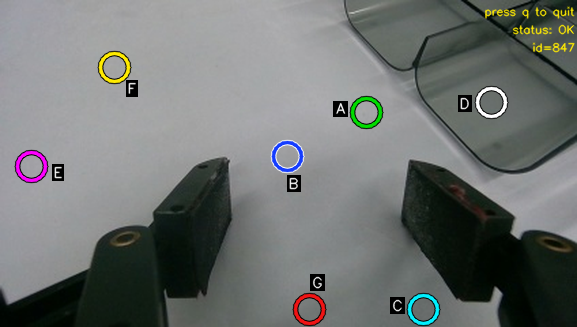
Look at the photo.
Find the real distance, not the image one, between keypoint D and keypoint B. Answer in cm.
9.7
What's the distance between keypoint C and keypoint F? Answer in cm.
16.7
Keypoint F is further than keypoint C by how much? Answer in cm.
5.4
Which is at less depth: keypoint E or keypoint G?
keypoint G
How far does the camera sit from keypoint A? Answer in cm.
13.2
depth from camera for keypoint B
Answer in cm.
12.0
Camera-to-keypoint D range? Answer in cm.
13.3
